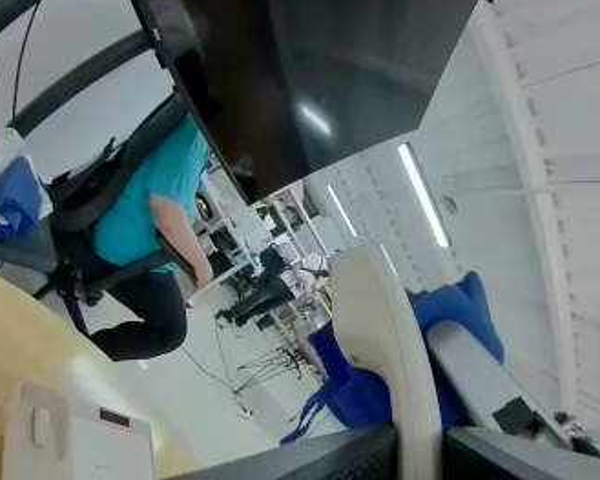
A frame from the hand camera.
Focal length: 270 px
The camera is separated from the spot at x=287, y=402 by 294.7 cm.
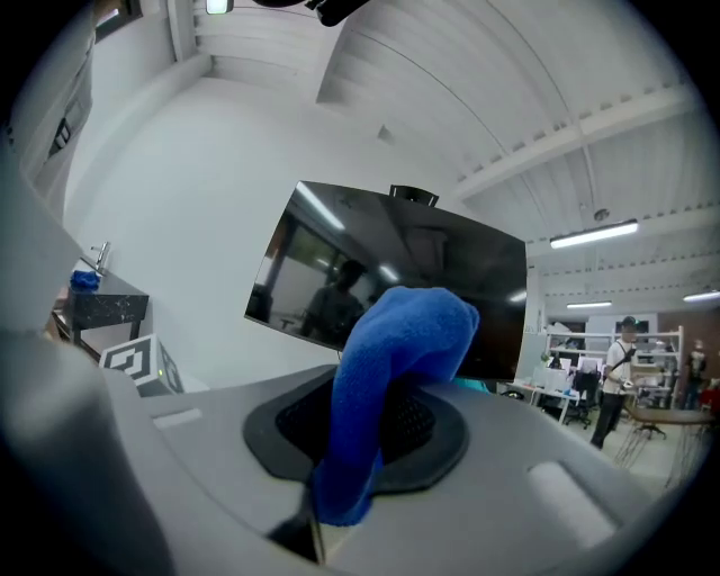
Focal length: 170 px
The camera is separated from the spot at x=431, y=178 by 164.2 cm.
